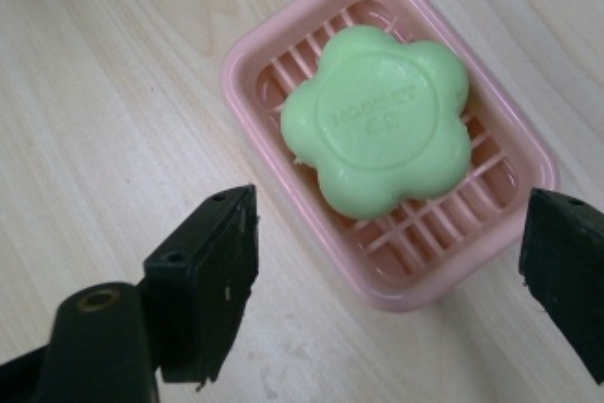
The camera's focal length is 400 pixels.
Q: I'm wondering whether the green flower-shaped soap near (379, 117) is less wide than 3.5 cm.
A) Yes
B) No
A: B
Q: Pick the farther one: the green flower-shaped soap near (379, 117) or the pink slatted soap dish near (265, 50).
A) the green flower-shaped soap
B) the pink slatted soap dish
A: B
Q: How far is the green flower-shaped soap near (379, 117) from the pink slatted soap dish near (265, 50)?
A) 3.1 cm
B) 6.2 cm
A: B
